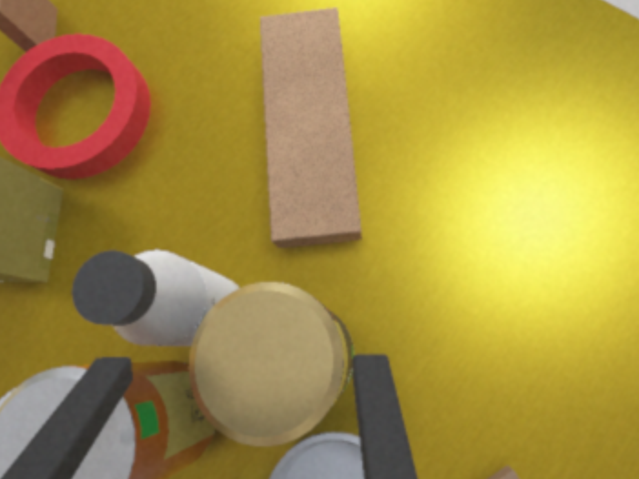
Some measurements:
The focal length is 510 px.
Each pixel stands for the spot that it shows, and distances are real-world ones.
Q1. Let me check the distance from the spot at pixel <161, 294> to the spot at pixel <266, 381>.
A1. 6.1cm

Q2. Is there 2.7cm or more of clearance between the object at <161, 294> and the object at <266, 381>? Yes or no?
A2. no

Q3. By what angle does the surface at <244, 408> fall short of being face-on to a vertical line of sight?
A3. 0°

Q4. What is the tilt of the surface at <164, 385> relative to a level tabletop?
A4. 90°

